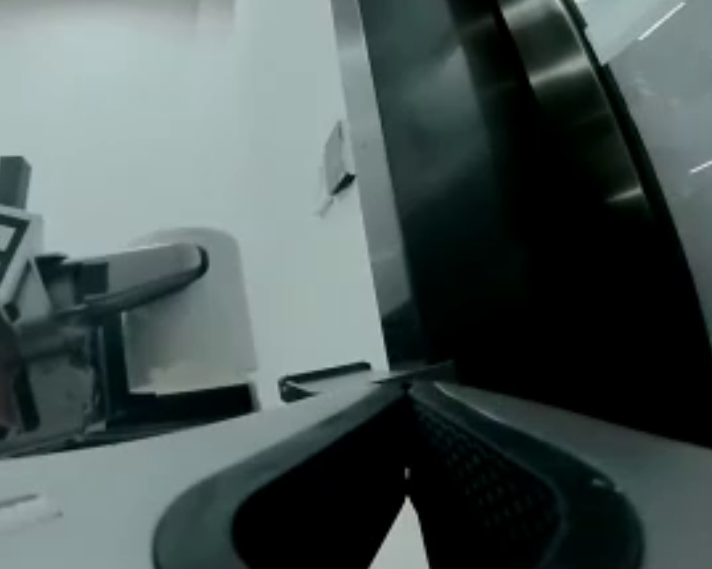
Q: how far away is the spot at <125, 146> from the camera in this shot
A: Somewhere near 129.0 inches.
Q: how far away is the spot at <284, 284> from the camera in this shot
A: Somewhere near 42.6 inches.
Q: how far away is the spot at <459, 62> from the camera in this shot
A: Somewhere near 15.0 inches.
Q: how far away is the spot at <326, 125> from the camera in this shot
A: Somewhere near 24.6 inches.
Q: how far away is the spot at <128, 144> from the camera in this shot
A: Somewhere near 129.3 inches.
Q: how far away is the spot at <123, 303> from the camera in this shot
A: Somewhere near 9.6 inches.
